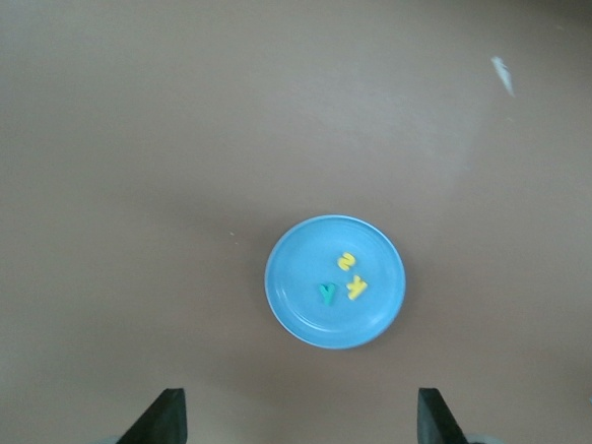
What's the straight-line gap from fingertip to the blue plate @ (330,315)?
~42.5 cm.

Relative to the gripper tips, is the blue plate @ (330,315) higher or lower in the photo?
Higher.

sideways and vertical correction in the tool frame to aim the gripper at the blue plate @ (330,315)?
Right: 1.3 cm and down: 7.5 cm.

